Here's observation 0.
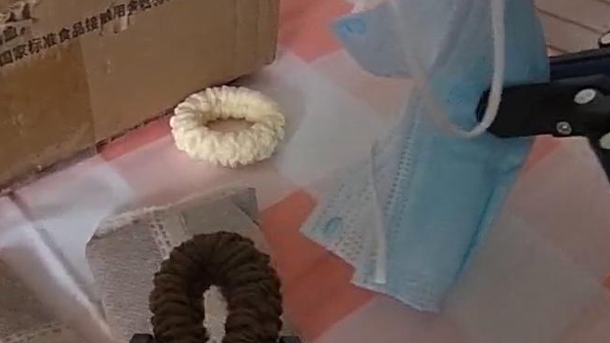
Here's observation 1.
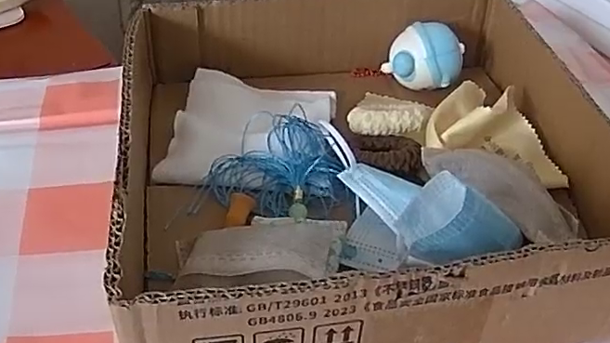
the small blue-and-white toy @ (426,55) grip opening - 5 centimeters.
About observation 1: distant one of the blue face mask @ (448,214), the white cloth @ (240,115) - The white cloth.
